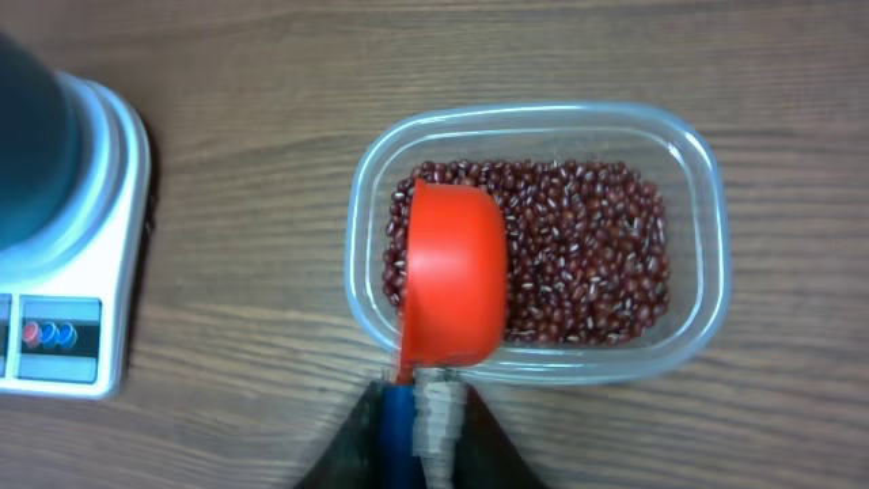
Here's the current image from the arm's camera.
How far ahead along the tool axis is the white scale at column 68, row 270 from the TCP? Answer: 18.4 centimeters
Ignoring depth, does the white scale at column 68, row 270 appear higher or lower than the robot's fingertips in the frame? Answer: Higher
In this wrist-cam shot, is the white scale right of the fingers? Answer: No
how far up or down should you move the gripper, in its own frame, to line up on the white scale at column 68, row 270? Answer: Down 6.8 centimeters
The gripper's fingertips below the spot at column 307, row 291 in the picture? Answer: Yes
